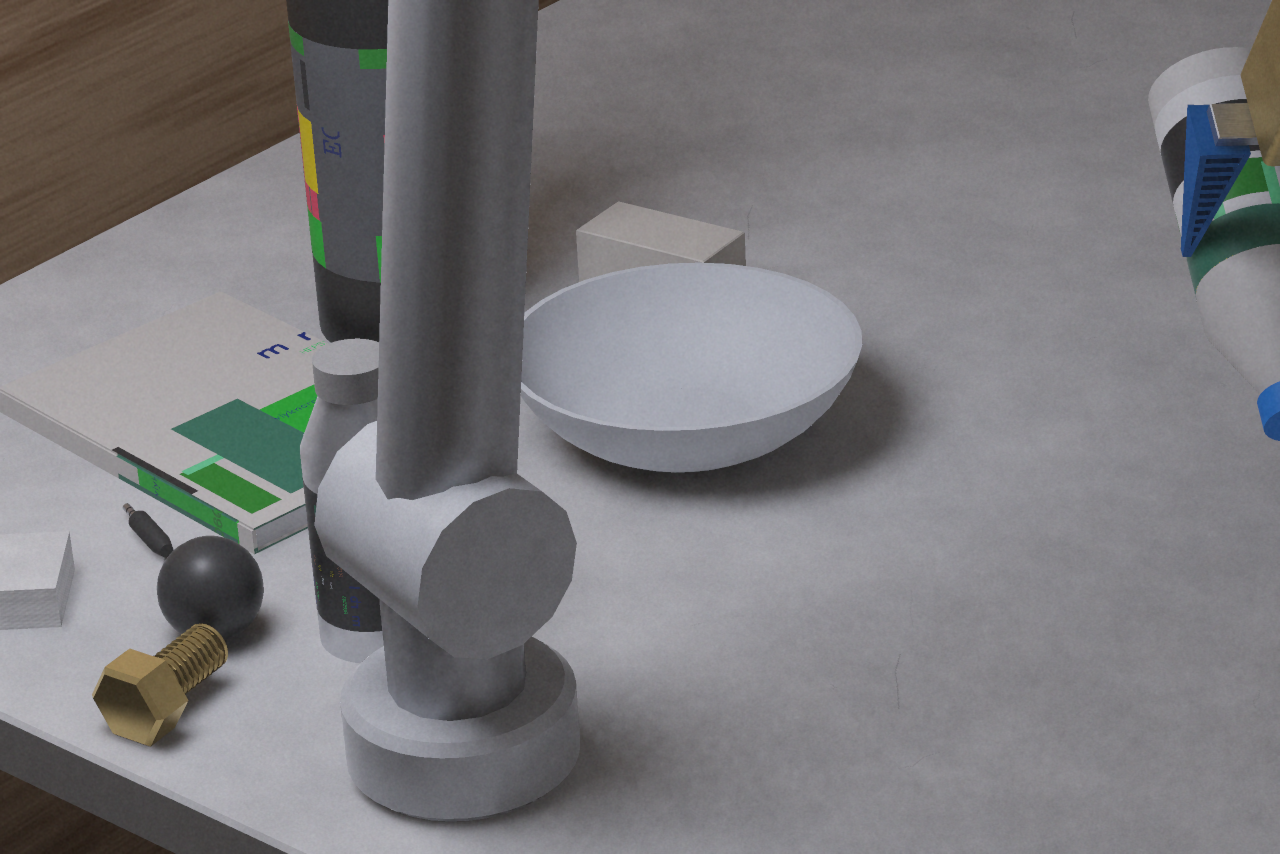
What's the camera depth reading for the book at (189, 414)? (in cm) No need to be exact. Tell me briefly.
About 157 cm.
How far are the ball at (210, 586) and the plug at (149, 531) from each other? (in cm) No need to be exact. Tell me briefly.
It comes to 10 cm.
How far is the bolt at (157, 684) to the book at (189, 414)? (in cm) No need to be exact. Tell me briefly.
24 cm
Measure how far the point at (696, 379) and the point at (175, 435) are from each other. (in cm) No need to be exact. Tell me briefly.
About 23 cm, straight-line.
